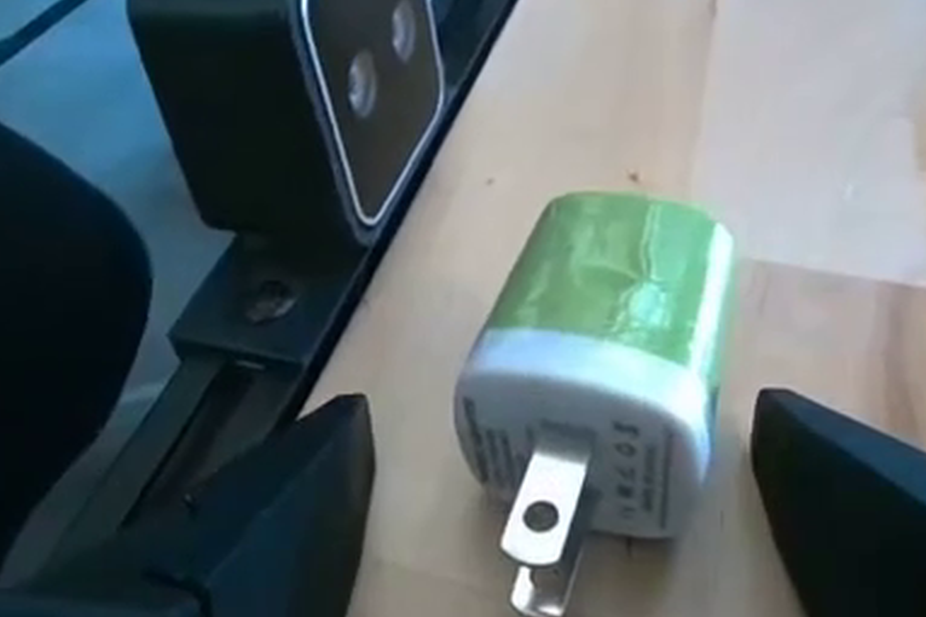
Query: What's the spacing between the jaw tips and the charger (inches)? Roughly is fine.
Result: Approximately 1in
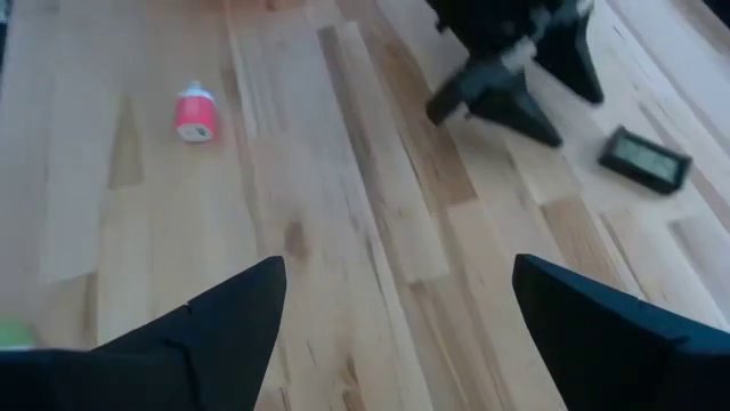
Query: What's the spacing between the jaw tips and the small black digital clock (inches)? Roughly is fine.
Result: Approximately 12in
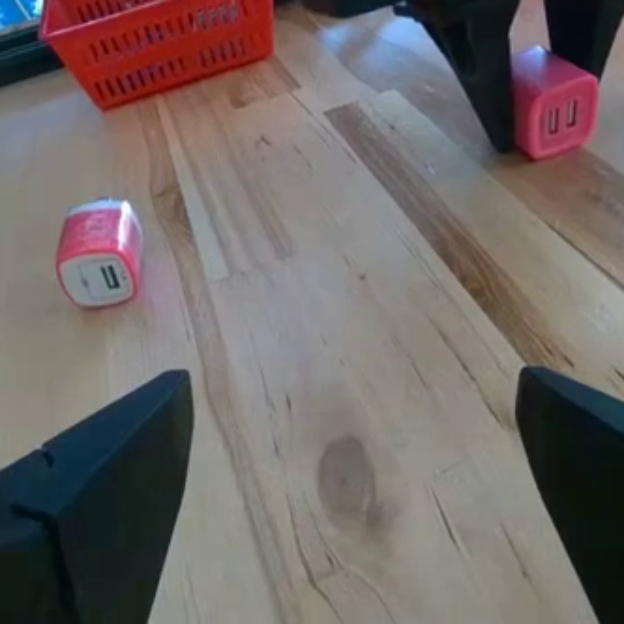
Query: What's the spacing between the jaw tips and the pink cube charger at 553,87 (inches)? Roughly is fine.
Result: Approximately 8in
